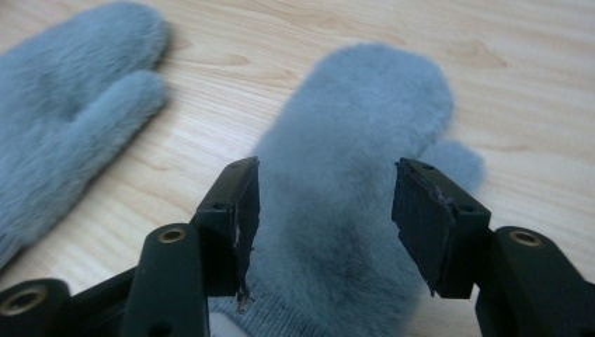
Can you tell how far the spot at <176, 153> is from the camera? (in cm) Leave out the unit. 18.3
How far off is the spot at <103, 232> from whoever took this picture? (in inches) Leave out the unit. 6.4
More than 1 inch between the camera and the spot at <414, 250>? Yes
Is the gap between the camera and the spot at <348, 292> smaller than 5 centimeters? No
